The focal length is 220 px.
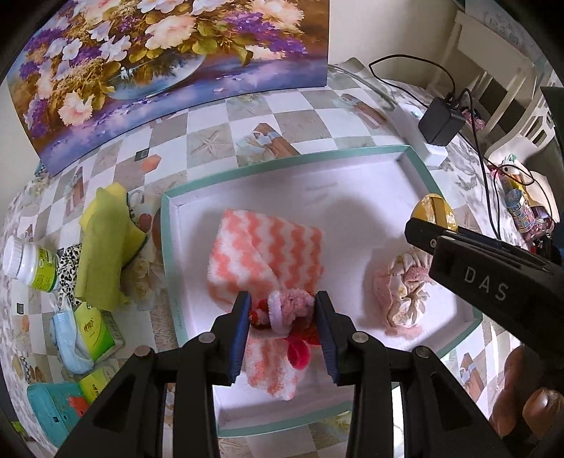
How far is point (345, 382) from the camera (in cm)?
6.3

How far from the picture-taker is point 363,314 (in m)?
0.182

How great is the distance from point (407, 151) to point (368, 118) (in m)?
0.094

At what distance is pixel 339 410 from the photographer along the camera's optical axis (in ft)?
0.425

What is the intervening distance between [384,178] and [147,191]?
0.288 metres

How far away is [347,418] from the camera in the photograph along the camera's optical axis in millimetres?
148

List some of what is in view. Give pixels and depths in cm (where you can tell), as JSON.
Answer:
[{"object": "pale pink floral pouch", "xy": [402, 289], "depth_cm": 16.3}, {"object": "yellow-green cloth", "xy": [102, 254], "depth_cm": 14.6}, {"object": "flower painting", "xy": [159, 67]}, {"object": "white bottle", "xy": [28, 261]}, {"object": "orange-and-white zigzag cloth", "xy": [268, 254], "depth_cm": 15.6}, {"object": "blue mask", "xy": [67, 338]}]

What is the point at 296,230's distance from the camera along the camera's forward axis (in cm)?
16.9

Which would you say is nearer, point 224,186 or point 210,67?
point 224,186

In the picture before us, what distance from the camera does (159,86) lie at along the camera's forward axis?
0.231 metres

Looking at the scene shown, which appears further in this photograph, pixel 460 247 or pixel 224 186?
pixel 224 186

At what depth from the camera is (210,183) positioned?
20.2 centimetres

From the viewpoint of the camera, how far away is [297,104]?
278 mm

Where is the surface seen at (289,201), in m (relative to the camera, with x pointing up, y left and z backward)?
(0.041, -0.008, -0.216)

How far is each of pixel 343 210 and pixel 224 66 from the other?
281 millimetres

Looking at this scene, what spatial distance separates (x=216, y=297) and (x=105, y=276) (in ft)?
0.373

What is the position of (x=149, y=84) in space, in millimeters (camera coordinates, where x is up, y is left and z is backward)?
(246, 205, -220)

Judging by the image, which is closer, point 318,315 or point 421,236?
point 318,315
